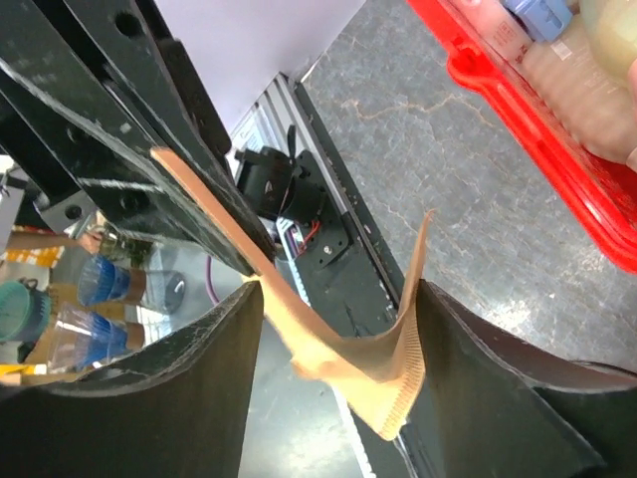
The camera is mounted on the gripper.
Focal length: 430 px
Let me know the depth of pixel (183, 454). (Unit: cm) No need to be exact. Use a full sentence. Pixel (183, 454) lies at roughly 8 centimetres from the camera.
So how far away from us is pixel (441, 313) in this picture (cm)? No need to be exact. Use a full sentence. The estimated depth of pixel (441, 313) from the camera is 11 centimetres.
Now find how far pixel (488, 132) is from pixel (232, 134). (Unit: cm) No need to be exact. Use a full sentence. The vector from pixel (232, 134) to pixel (488, 132) has a length of 55 centimetres.
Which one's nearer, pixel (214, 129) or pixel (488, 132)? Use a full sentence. From the camera's viewpoint, the closer of pixel (214, 129) and pixel (488, 132) is pixel (214, 129).
